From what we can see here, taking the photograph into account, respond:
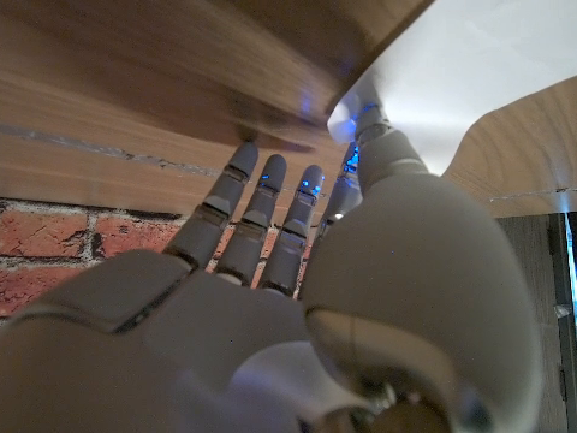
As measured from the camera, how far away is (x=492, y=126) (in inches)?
5.64

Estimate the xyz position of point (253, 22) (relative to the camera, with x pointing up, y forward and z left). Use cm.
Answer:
(5.4, 8.2, 1.0)

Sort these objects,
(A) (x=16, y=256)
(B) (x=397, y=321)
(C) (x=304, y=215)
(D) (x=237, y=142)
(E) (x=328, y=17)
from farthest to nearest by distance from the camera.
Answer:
(A) (x=16, y=256), (D) (x=237, y=142), (C) (x=304, y=215), (E) (x=328, y=17), (B) (x=397, y=321)

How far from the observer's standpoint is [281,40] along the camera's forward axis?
89 millimetres

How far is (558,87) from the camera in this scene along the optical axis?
108 mm

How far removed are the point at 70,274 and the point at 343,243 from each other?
44.3 centimetres

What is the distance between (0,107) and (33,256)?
0.30 m

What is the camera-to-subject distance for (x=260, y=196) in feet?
0.43

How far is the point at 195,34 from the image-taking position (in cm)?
8.7

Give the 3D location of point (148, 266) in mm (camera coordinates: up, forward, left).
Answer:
(-12, 69, 36)

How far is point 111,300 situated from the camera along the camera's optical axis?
59mm

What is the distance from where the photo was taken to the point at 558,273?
50.32 inches

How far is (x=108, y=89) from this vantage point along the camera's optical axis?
117 millimetres

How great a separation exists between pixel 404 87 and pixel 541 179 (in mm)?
232

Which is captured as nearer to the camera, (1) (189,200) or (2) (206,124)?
(2) (206,124)

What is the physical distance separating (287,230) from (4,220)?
1.316 ft

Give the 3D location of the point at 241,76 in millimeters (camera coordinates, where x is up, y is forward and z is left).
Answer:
(50, 107, 18)

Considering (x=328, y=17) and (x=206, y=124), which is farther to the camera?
(x=206, y=124)

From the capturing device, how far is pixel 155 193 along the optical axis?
309 mm

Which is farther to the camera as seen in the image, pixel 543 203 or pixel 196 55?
pixel 543 203

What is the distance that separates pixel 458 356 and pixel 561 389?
1.93 meters

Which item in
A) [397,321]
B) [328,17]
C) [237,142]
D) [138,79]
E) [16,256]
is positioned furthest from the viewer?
[16,256]

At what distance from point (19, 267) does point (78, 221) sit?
7.8cm
